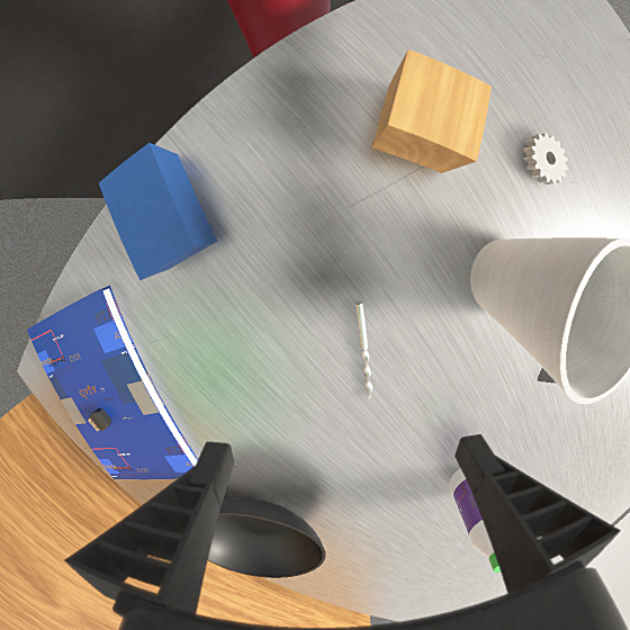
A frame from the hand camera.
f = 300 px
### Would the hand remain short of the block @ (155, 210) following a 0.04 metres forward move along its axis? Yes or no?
Yes.

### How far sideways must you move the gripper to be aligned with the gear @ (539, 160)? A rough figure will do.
0.14 metres right.

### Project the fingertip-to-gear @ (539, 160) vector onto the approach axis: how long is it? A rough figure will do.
0.10 metres.

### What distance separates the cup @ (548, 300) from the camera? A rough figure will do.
0.10 metres.

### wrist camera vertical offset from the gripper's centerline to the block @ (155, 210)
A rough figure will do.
0.08 metres up.

